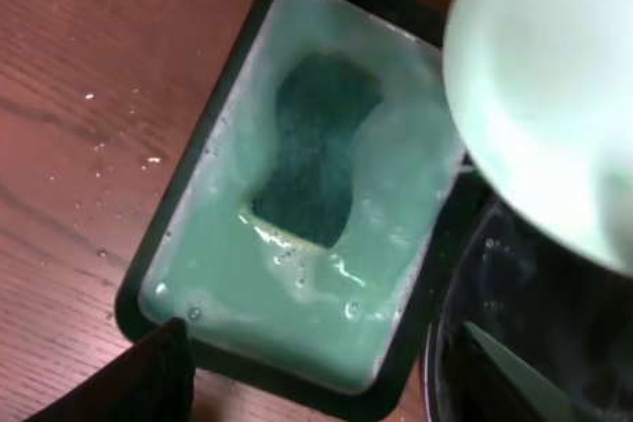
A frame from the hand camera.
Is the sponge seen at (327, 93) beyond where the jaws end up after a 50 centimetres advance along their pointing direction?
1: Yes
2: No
2: No

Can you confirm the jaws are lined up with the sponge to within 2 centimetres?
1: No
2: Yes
2: Yes

